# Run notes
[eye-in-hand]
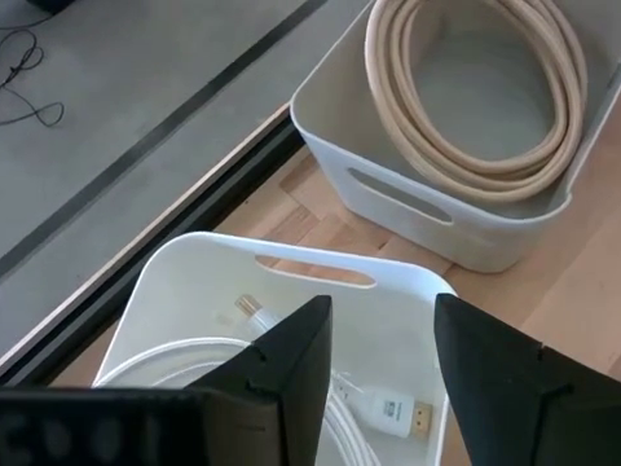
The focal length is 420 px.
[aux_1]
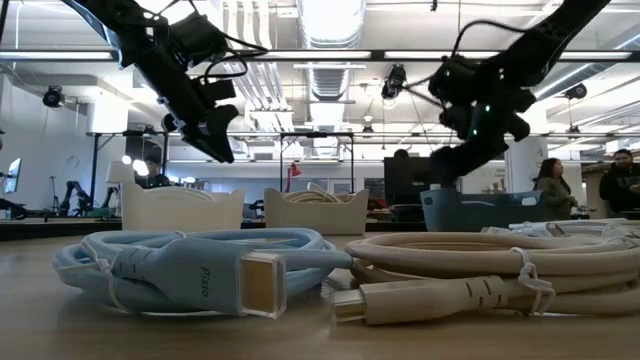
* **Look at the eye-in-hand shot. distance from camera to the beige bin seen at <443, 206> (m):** 0.184
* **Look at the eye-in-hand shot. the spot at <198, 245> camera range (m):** 0.202
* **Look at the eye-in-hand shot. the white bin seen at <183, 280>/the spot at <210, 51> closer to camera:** white bin seen at <183, 280>
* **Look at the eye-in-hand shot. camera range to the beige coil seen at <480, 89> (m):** 0.289
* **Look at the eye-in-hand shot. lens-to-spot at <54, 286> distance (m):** 1.383
